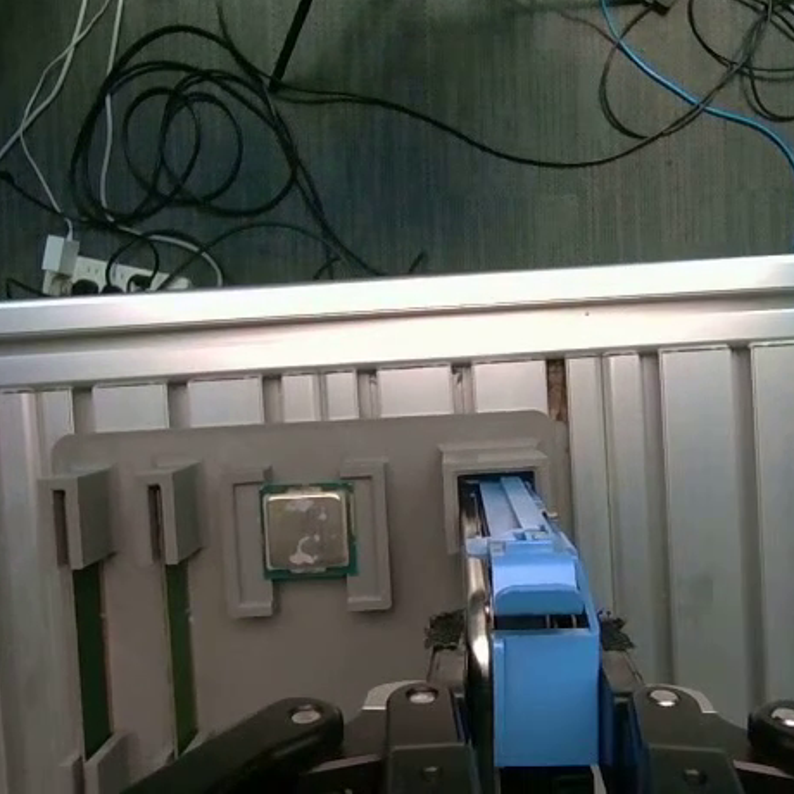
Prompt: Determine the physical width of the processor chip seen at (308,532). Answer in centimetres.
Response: 4 cm

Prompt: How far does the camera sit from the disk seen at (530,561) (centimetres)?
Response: 14 cm

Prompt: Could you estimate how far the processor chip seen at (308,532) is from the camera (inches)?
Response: 11 in

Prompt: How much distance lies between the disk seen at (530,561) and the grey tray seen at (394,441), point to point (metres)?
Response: 0.15 m

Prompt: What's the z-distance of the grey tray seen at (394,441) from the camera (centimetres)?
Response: 28 cm

